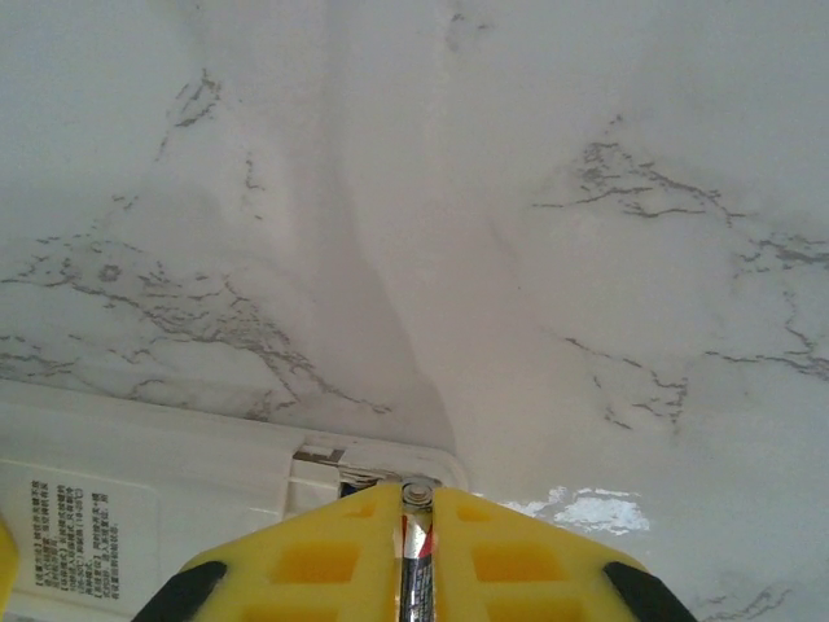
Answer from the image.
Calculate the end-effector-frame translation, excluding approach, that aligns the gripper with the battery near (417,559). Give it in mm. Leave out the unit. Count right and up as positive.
(0, -14)
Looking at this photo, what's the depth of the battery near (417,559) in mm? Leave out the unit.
101
